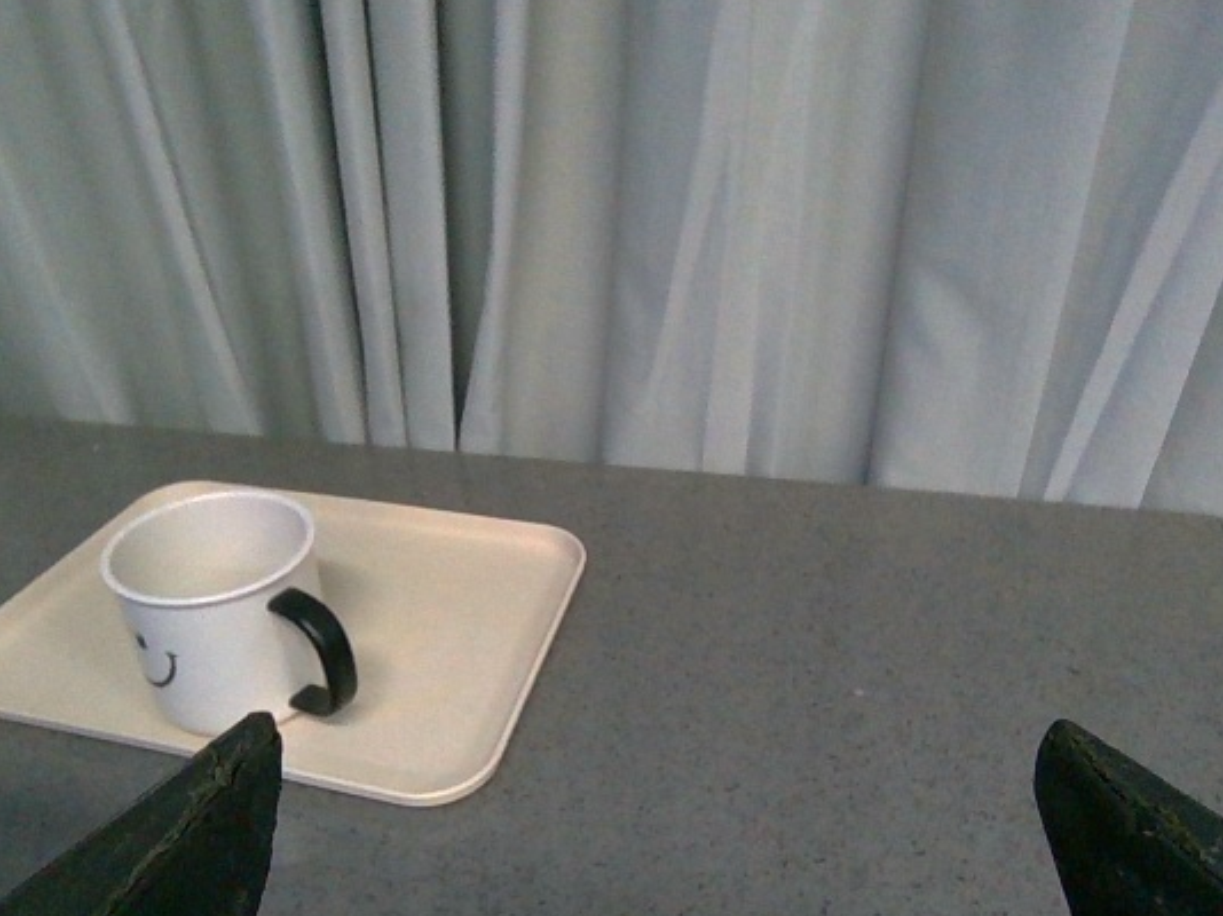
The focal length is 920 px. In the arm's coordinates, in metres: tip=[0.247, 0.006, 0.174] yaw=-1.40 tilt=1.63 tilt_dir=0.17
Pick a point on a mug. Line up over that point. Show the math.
Mug: pixel (209, 573)
Spot straight below the gripper: below the picture
Error right in the picture ≈ -0.203 m
Error up in the picture ≈ 0.323 m
Picture right, in the arm's axes = (cos(yaw), sin(yaw)) = (cos(-1.40), sin(-1.40)) = (0.170, -0.985)
Picture up, in the arm's axes = (-sin(yaw), cos(yaw)) = (0.985, 0.170)
Move = error right × picture right + error up × picture up = -0.203 × (0.170, -0.985) + 0.323 × (0.985, 0.170) = (0.284, 0.255) m
Target = tip + move = (0.247, 0.006) + (0.284, 0.255) = (0.531, 0.261) m
Distance to move = √(0.284² + 0.255²) = 0.382 m
Lined up already (within 0.02 m)? 0.382 ≥ 0.02, so no
